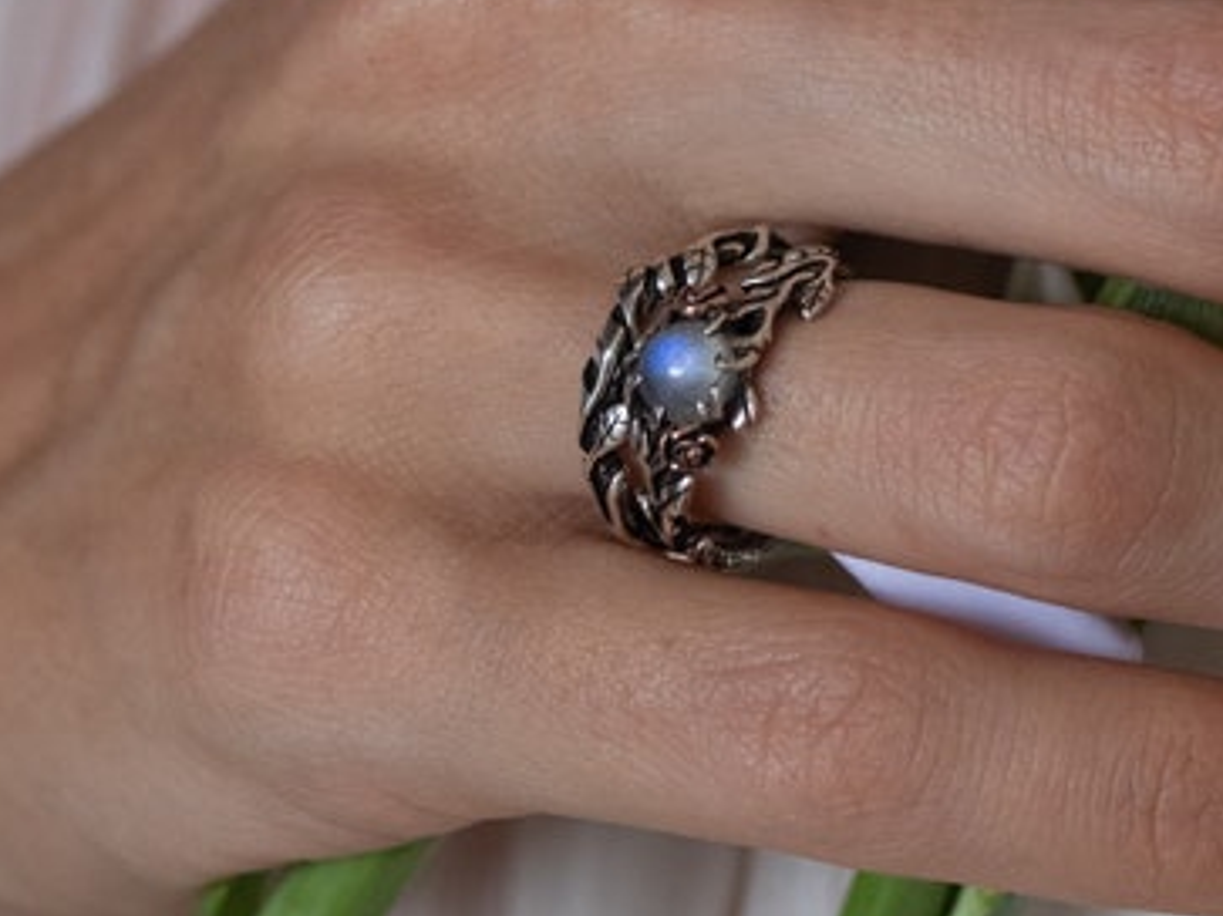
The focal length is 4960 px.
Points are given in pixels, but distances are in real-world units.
Query: Based on this photo, what's the distance between pixel <331, 907> and pixel <742, 240>? Roughly is fine. Say it as you would aloud.
Result: six centimetres
Query: Based on this photo, what's the distance between pixel <948, 516> and the silver ring at <688, 382>? Roughly is fine. Say it as you would aloud.
Result: two centimetres
Query: Report the depth value at the silver ring. Roughly is fine. Say it as you would aloud.
Result: thirty-one centimetres
Query: For this image, is pixel <948, 516> less than 20 centimetres away from the camera? True or false?
Result: false
Query: How far away from the viewer does pixel <742, 240> sit? Roughly is fine. Say it as you would aloud.
Result: thirty-one centimetres
